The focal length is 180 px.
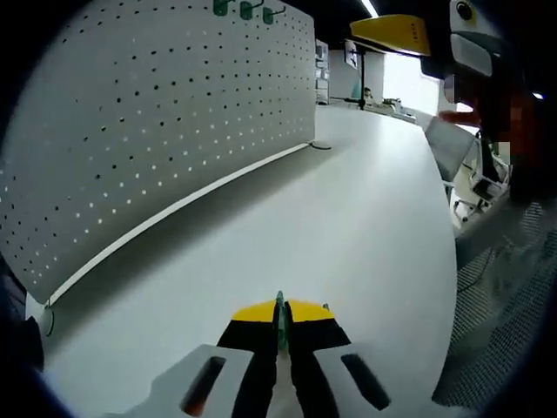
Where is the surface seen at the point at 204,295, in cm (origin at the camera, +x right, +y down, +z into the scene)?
(-6.8, 7.2, 14.4)

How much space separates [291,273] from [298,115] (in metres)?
0.359

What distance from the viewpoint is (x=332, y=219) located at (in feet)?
0.728

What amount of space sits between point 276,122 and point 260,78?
3.91 inches

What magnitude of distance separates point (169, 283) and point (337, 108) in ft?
5.784

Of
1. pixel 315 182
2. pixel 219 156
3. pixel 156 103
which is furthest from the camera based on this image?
pixel 315 182

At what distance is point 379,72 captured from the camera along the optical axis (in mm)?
3384

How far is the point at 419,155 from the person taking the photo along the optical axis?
46.1 centimetres

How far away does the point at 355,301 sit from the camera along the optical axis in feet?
0.445

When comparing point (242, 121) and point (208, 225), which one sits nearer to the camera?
point (208, 225)

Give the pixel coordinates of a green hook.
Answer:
(279, 313)

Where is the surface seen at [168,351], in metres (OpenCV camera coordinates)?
(-0.090, 0.110, 0.097)

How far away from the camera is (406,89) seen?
3.180m

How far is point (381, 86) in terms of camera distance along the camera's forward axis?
3.585 m

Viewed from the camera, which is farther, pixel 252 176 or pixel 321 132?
pixel 321 132

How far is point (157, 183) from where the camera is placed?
0.208 m

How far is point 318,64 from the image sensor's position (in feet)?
10.852

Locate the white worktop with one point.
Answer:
[348,226]

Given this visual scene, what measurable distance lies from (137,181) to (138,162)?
0.025 m

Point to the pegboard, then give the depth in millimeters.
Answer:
(148, 122), 163 millimeters
